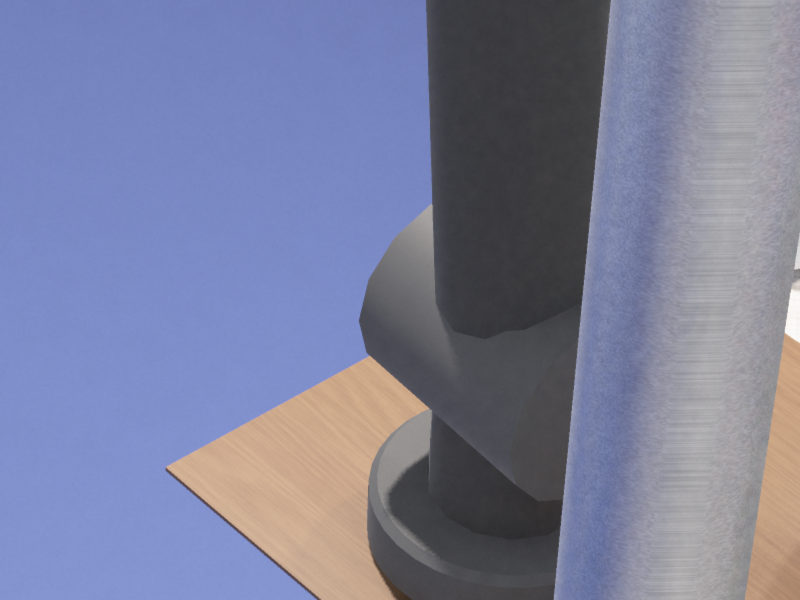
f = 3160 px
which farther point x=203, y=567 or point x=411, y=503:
Point x=203, y=567
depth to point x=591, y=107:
132 centimeters
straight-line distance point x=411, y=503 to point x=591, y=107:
26 centimeters
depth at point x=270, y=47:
290 centimeters
